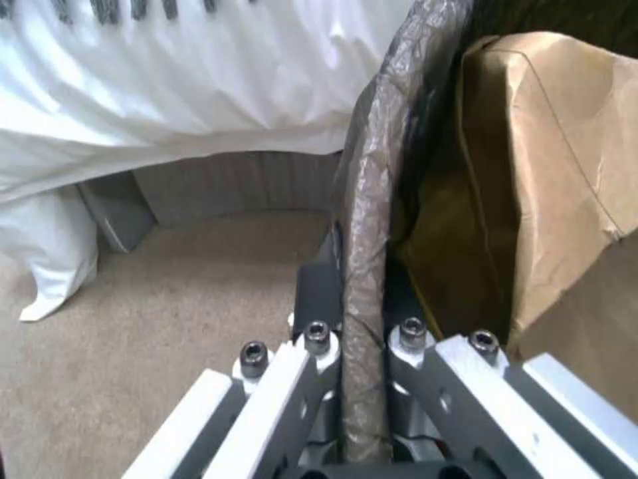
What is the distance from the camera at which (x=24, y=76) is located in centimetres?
45.5

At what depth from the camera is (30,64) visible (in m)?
0.448

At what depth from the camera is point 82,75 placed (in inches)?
17.78

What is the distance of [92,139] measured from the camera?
0.501 m
